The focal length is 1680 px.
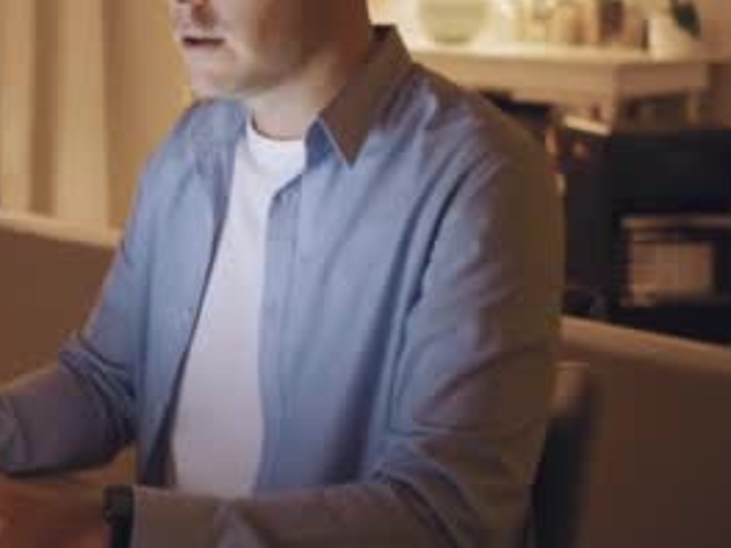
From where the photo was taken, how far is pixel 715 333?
4389 millimetres

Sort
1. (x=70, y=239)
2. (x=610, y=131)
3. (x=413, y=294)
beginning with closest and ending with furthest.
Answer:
(x=413, y=294) < (x=70, y=239) < (x=610, y=131)

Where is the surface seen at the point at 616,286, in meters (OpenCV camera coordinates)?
(0.64, 0.03, 4.40)

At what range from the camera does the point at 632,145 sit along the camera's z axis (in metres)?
4.27

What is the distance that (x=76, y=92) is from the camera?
4.61 metres

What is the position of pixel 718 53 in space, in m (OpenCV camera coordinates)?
(1.03, -0.64, 4.97)

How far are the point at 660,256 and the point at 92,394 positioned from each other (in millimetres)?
3014

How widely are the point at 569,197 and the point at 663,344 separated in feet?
8.60

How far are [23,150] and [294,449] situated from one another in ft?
10.6

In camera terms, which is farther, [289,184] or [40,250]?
[40,250]

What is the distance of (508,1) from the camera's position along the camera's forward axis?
5.41m

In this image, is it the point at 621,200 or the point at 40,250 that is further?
the point at 621,200

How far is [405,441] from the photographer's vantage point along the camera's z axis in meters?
1.23

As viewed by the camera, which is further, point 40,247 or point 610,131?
point 610,131

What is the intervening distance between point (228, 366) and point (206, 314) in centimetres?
5

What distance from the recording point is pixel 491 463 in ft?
4.00

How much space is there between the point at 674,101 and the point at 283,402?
150 inches

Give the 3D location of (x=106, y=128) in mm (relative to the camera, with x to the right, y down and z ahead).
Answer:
(-744, -418, 4787)

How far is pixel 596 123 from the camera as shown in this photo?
4513mm

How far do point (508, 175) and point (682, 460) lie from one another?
0.67 meters

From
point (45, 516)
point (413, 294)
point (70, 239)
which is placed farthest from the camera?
point (70, 239)

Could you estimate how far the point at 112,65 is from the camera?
483 cm

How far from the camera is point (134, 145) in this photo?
491cm
